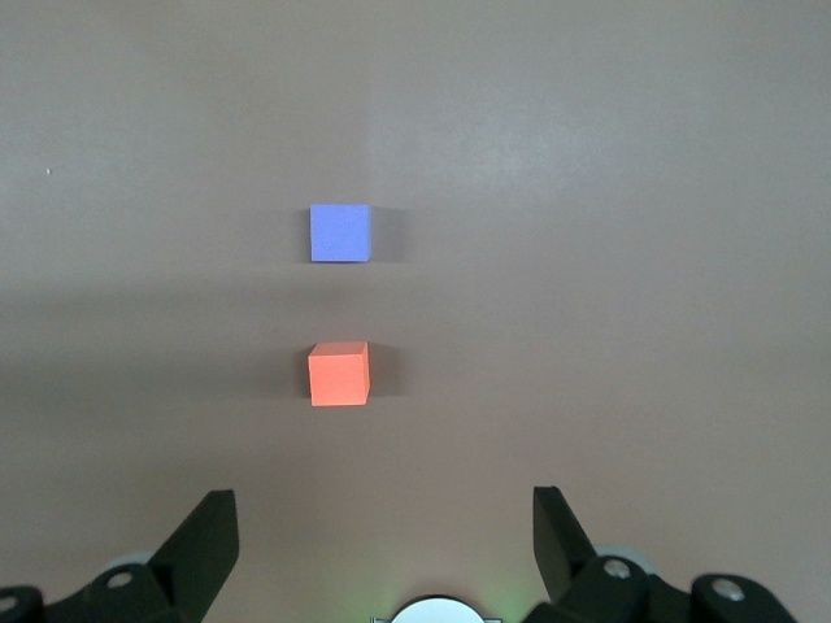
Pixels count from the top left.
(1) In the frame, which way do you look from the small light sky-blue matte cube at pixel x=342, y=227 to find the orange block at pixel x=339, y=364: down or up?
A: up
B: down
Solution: B
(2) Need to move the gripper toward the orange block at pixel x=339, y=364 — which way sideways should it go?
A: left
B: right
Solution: A
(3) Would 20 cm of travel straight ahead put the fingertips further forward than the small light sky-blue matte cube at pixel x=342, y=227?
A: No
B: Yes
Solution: A
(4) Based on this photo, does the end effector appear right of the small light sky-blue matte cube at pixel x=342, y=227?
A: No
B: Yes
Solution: B
